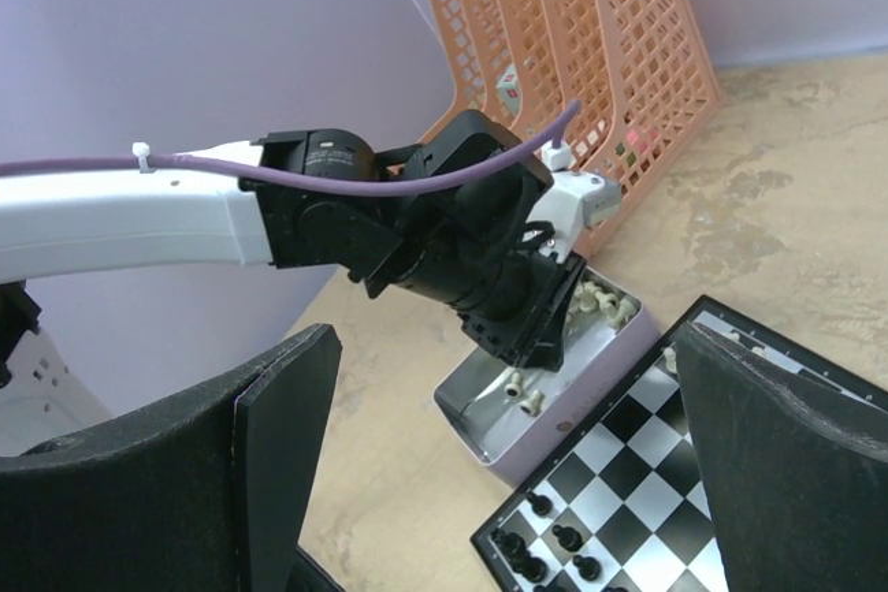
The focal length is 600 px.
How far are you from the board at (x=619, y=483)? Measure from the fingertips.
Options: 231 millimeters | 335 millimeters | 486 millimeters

335 millimeters

